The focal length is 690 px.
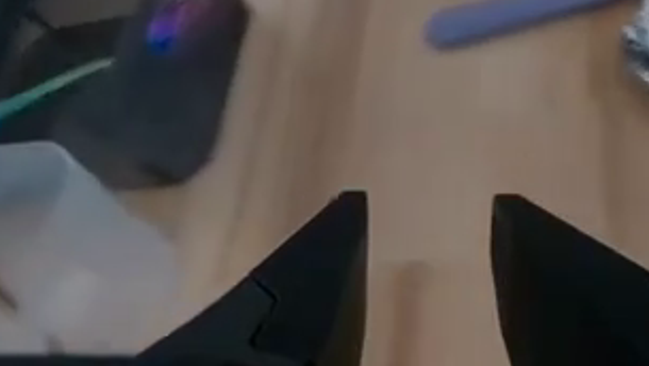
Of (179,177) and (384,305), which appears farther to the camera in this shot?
(179,177)

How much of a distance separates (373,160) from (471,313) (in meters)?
0.08

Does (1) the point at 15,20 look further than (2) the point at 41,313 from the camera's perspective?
Yes

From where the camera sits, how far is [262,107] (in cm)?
34.9

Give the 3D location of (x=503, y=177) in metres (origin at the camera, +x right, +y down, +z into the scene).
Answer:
(0.072, -0.002, 0.274)

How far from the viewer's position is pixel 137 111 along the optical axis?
0.30 m

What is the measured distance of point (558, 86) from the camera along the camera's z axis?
280 mm

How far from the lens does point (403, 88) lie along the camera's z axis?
0.32 meters

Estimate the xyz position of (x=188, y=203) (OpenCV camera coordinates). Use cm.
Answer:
(-6.5, 0.9, 34.1)

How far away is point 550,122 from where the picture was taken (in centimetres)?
27.5

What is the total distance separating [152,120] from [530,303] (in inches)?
9.83

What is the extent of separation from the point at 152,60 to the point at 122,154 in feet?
0.15

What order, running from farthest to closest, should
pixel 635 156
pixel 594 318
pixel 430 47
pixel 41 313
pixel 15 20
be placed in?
pixel 15 20
pixel 41 313
pixel 430 47
pixel 635 156
pixel 594 318

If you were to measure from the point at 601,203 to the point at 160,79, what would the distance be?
0.19 meters

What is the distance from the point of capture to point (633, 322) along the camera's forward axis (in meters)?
0.07

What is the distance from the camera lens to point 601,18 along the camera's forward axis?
28.5 centimetres

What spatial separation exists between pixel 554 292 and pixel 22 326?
324mm

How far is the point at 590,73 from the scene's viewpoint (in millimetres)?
277

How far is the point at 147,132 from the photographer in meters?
0.31

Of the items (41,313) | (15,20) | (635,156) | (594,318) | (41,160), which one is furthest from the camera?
(15,20)

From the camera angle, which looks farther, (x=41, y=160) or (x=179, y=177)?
(x=179, y=177)

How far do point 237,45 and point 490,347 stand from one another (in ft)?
0.68

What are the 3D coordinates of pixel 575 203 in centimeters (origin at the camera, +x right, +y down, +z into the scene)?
(9.5, 0.8, 25.6)
